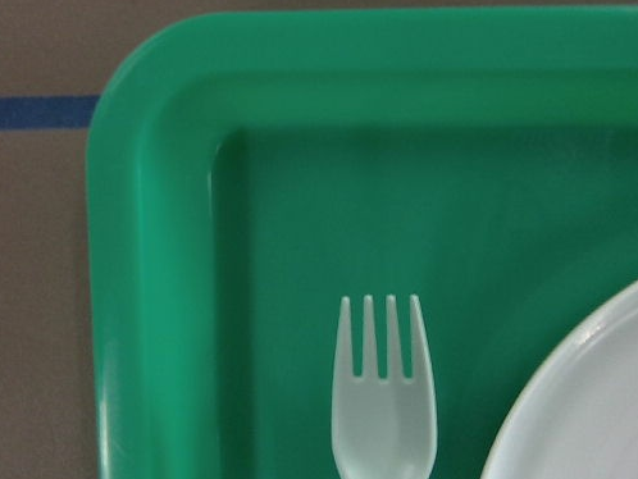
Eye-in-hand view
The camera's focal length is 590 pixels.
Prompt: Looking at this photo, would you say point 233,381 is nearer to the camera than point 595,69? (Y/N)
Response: N

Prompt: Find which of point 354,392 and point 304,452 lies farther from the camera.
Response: point 304,452

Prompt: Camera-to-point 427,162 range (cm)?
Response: 16.9 centimetres

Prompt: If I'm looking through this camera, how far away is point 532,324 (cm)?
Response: 17.1 centimetres

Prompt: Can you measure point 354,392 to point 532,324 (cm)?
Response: 5.8 centimetres

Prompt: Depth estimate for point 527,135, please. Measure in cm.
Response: 16.5 centimetres

